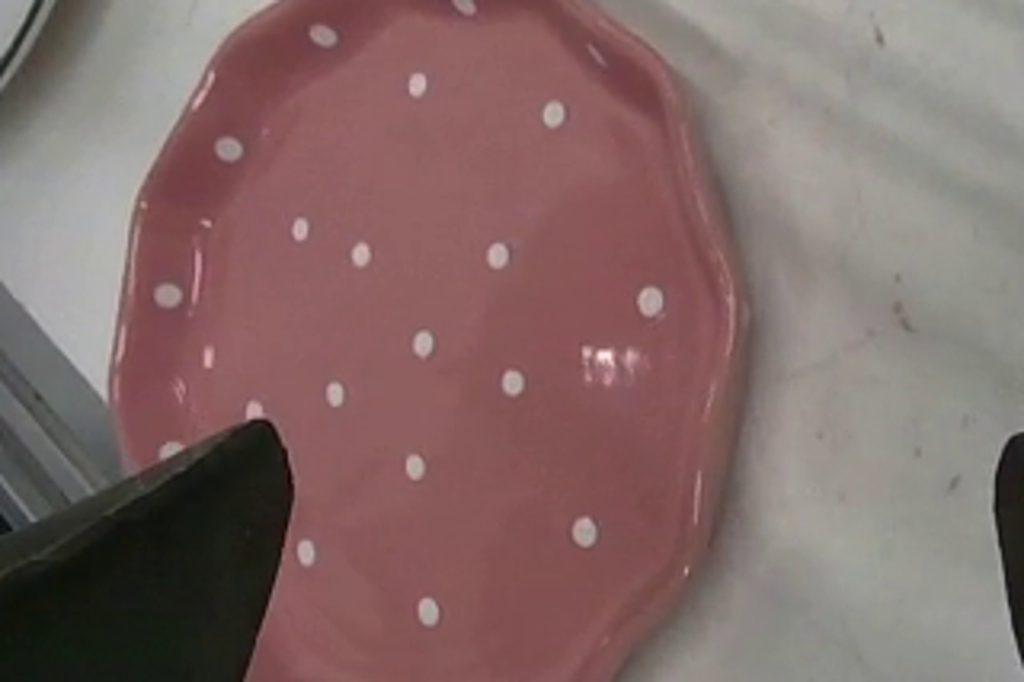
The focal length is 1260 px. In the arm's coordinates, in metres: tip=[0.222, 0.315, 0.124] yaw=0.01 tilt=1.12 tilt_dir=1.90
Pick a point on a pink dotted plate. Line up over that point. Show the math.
Pink dotted plate: at (430, 241)
Spot straight below the gripper: (964, 475)
Offset right in the image ≈ -0.127 m
Offset up in the image ≈ 0.055 m
Image right, in the arm's axes = (cos(yaw), sin(yaw)) = (cos(0.01), sin(0.01)) = (1.000, 0.010)
Image up, in the arm's axes = (-sin(yaw), cos(yaw)) = (-0.010, 1.000)
Move = offset right × image right + offset up × image up = -0.127 × (1.000, 0.010) + 0.055 × (-0.010, 1.000) = (-0.128, 0.054) m
Target = tip + move = (0.222, 0.315) + (-0.128, 0.054) = (0.094, 0.369) m
Distance to move = √((-0.128)² + 0.054²) = 0.139 m
Lined up before the move (within 0.02 m)? 0.139 ≥ 0.02, so no
